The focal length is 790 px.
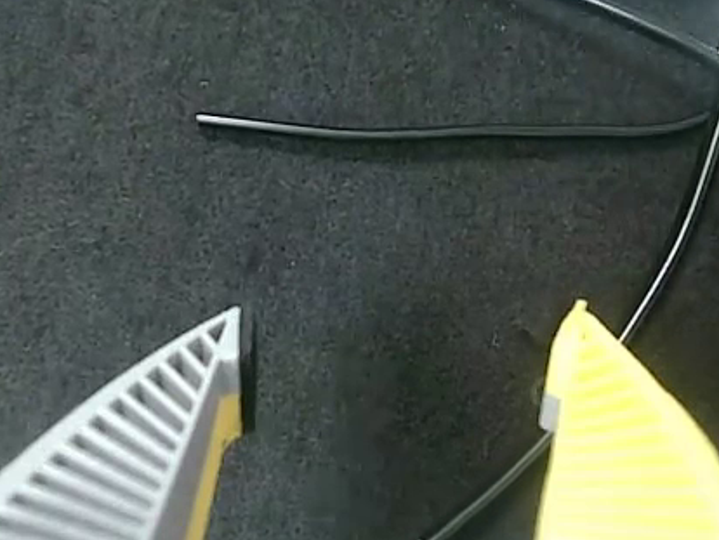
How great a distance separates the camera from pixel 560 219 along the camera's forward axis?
0.598 feet

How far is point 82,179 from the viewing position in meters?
0.176

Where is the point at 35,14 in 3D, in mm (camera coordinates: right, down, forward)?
(-78, -61, 181)

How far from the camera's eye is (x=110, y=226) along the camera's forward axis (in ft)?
0.572

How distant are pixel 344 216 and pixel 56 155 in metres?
0.068

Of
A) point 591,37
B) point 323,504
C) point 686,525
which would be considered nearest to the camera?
point 686,525

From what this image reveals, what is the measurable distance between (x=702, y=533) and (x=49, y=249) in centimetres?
13.8

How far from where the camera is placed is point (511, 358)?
0.578ft

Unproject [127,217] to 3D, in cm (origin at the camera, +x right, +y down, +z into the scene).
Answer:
(-5.2, -1.2, 17.5)

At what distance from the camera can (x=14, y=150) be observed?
17.6 cm

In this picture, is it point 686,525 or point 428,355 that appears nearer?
point 686,525

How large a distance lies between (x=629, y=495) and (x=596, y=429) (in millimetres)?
14

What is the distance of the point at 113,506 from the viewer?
0.088 metres

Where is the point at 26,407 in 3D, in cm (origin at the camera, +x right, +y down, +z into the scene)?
(-7.1, 2.9, 16.7)

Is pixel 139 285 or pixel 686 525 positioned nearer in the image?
pixel 686 525

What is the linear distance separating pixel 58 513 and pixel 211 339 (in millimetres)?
37

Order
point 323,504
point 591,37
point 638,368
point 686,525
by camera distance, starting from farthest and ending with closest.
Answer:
1. point 591,37
2. point 323,504
3. point 638,368
4. point 686,525

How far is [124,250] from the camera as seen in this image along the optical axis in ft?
0.570

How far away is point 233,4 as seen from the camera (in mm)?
185

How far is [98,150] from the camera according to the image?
0.581 ft

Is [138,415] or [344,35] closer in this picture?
[138,415]

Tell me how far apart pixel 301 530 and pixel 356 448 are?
0.065 ft

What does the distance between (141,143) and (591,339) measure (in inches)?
4.20
